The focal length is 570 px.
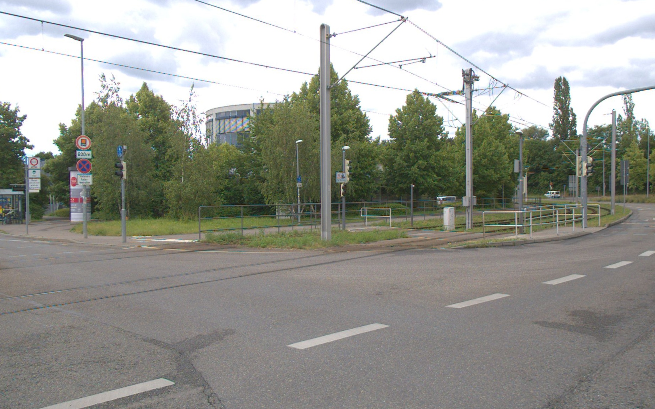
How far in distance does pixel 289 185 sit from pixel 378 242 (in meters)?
16.2

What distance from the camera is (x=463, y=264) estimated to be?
44.5 feet

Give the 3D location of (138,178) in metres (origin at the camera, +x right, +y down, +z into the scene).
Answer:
(-13.00, -1.68, 39.36)

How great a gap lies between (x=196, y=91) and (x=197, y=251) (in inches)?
757

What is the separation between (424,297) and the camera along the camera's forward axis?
9.10 meters

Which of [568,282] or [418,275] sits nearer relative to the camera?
[568,282]

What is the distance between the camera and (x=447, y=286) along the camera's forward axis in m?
10.1

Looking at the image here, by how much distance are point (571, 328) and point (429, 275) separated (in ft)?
16.2

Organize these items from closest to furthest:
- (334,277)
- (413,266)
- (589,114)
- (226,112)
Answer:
1. (334,277)
2. (413,266)
3. (589,114)
4. (226,112)

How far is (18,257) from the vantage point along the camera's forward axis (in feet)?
57.3

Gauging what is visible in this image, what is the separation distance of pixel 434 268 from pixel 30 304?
26.6 ft

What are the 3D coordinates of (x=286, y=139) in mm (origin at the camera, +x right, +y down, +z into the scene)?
(-2679, -4020, 37182)

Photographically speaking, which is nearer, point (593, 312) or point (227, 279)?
point (593, 312)

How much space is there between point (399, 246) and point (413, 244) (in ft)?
3.26

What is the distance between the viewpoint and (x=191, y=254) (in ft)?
58.2

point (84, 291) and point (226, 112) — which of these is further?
point (226, 112)

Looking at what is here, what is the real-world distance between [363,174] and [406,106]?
8.86 metres

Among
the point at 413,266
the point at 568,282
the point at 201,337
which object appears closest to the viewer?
the point at 201,337

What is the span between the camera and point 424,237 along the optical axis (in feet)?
76.1

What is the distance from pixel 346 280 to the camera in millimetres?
11142

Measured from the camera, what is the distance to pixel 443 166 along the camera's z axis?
51522mm

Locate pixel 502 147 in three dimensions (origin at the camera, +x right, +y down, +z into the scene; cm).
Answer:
(1773, -550, 5769)

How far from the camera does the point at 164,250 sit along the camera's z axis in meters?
19.1
